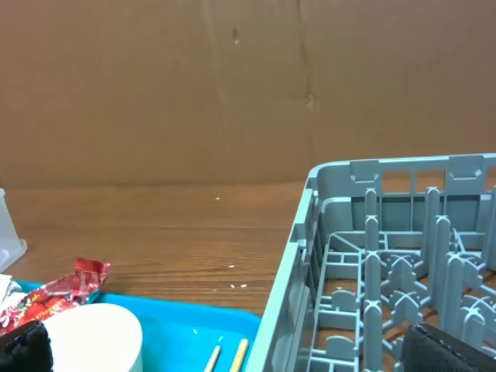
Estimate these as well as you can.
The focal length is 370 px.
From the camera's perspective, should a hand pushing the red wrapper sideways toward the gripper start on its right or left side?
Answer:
Left
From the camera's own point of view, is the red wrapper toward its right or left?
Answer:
Left
